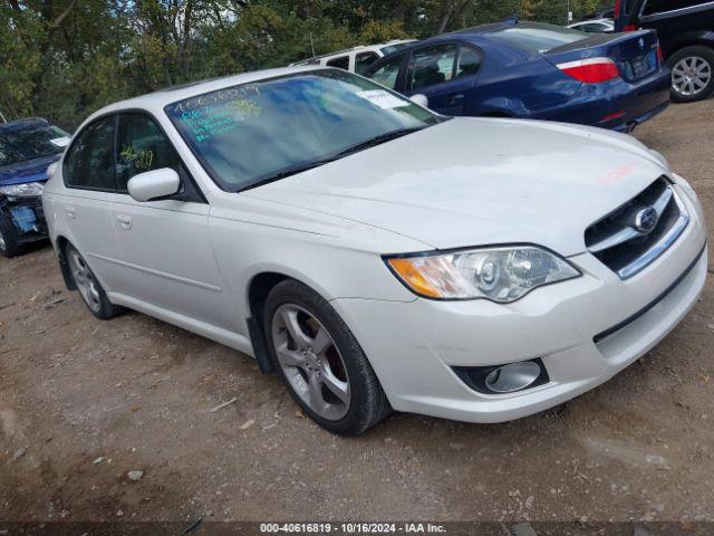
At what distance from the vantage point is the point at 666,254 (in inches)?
95.1

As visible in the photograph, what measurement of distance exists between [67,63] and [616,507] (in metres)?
15.7

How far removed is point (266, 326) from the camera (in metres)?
2.86

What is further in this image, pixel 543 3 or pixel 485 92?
pixel 543 3

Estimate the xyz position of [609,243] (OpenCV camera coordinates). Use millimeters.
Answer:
(925, -88, 2260)

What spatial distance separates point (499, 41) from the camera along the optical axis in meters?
5.87

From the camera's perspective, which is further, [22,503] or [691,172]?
[691,172]

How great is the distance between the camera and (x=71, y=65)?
14070 mm

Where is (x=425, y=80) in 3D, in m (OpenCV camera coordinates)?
(0.72, -1.96, 6.48)

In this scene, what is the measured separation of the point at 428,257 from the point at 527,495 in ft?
3.09

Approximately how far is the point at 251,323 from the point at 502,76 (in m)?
3.85

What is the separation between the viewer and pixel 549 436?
2.51 metres

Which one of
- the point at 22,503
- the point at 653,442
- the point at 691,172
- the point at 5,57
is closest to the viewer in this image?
the point at 653,442

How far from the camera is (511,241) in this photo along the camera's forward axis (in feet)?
7.00

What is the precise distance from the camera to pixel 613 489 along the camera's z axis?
86.0 inches

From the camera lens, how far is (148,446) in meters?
3.05

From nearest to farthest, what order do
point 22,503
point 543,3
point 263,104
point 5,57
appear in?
point 22,503
point 263,104
point 5,57
point 543,3

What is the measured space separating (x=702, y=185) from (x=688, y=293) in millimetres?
2837

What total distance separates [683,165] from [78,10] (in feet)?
49.5

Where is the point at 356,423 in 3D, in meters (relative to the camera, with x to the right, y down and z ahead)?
(0.00, 0.65, 2.59)

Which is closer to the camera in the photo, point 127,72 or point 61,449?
point 61,449

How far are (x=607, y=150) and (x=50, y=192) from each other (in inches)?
154

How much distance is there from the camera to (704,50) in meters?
7.83
